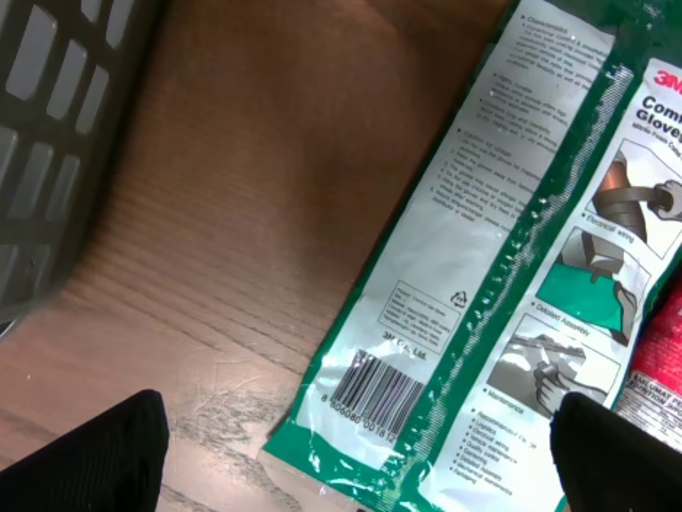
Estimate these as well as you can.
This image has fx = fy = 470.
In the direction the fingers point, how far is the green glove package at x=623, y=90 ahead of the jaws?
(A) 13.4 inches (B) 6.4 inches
B
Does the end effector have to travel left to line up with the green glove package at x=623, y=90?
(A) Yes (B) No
B
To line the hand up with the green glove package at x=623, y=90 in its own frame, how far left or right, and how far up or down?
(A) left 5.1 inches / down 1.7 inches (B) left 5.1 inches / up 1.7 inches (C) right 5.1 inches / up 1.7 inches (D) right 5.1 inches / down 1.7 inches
C
